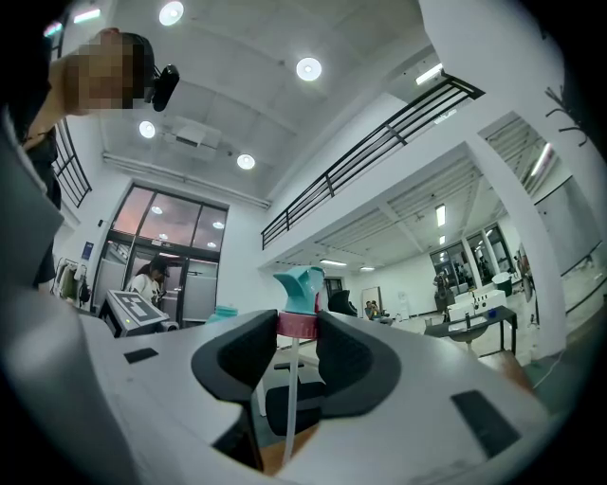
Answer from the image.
How much distance lies between pixel column 171, row 271 and pixel column 378, row 245, point to point (cm)?
approx. 533 cm
distance pixel column 184, row 265 and pixel column 415, row 239
(Unit: cm)
approx. 611 cm
What's the distance to pixel column 171, row 271 from the camera position (cm)?
approx. 282 cm
Distance from pixel column 358, row 233 to pixel column 423, row 285 (cm)?
approx. 344 cm
I'd like the distance from the camera to pixel column 423, row 285. (Unit: cm)
approx. 375 cm
Work out how far pixel column 415, row 239 is from the camera's viewpoint. (Unit: cm)
approx. 324 cm
What is the distance between the camera and pixel column 238, row 237 (cm)?
approx. 390 cm
